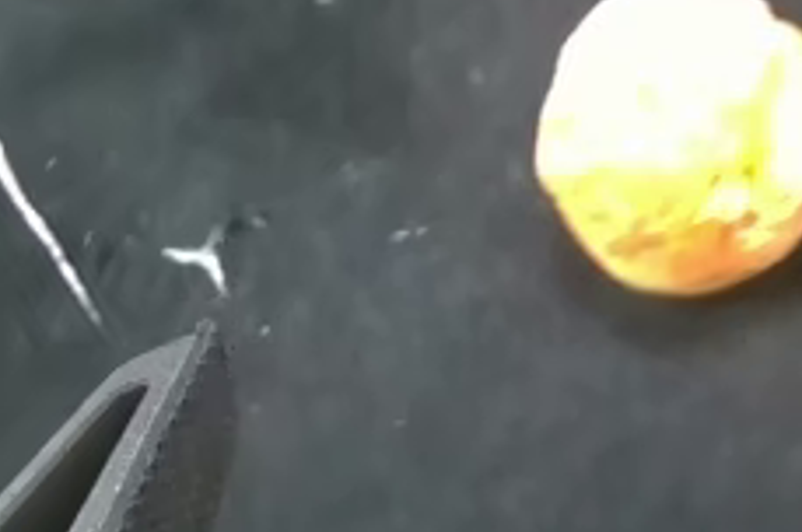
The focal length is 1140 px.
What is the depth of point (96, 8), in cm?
39.0
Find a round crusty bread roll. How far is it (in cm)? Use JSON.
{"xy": [695, 106], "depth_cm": 27.2}
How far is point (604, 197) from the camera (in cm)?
28.0
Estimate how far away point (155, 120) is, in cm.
36.4
